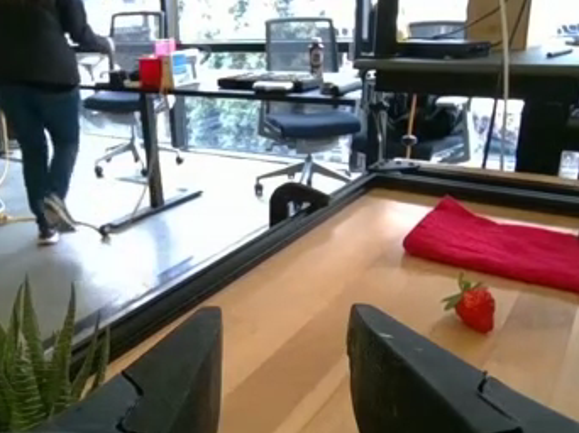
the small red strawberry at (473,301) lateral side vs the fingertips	Right
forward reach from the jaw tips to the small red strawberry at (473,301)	315 mm
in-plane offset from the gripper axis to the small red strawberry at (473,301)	184 mm right; 150 mm down
